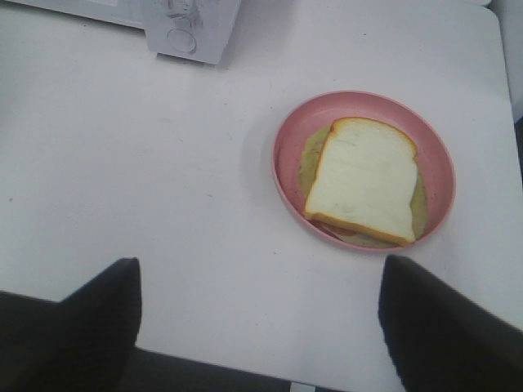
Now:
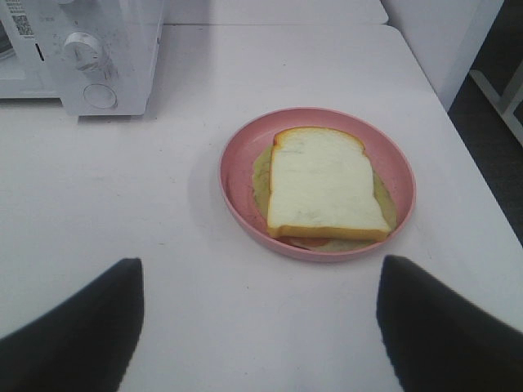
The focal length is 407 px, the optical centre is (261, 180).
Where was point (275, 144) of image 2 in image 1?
[332, 130]
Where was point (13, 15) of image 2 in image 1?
out of view
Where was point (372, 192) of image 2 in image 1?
[409, 200]
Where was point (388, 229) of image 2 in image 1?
[413, 238]
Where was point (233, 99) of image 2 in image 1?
[304, 63]
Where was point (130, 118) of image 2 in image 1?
[204, 64]
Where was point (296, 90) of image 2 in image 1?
[368, 66]
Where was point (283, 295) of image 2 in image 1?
[304, 268]
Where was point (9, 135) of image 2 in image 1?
[95, 57]
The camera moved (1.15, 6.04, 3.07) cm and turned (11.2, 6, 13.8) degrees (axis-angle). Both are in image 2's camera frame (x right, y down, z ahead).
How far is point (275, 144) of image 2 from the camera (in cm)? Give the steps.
Match in image 1: (332, 130)
Lens distortion: small
Corrected for the turn = (332, 130) rotated by (-11.2, -6, -13.8) degrees = (284, 199)
Shift in y = 199 - 144 = 55 px
Pixels from centre = 199 - 180 = 19 px
Depth = (focal length * move down - pixels from centre * move ahead) / shift = (407 * 6.04 - 19 * 3.07) / 55 = (2458.28 - 58.33) / 55 = 2399.95 / 55 = 43.6 cm
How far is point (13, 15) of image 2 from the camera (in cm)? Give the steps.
Match in image 1: out of view, so can't triangulate
Depth ~ 40.0 cm
